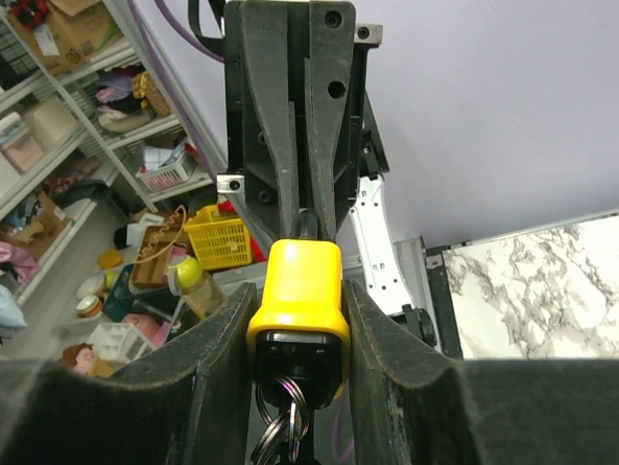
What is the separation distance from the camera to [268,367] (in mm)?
109

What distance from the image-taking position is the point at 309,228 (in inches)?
6.01

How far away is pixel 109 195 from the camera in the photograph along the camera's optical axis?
2.39m

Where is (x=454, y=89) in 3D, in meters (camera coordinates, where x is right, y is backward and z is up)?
(0.229, -0.639, 0.226)

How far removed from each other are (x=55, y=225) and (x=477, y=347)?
2.06 meters

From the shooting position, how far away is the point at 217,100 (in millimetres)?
668

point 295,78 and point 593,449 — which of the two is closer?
point 593,449

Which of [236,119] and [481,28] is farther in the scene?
[481,28]

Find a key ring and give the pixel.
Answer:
(282, 426)

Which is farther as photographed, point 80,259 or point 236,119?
point 80,259

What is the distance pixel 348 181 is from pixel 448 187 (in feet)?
1.97

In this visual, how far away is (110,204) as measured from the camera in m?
2.81

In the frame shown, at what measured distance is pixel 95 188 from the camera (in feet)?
7.62

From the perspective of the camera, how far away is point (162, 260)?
207.5 centimetres

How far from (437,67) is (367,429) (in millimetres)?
633

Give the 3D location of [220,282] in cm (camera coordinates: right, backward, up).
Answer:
(-21.4, -99.9, -12.1)

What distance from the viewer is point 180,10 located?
58.2 cm

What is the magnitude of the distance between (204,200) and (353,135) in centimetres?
234.6
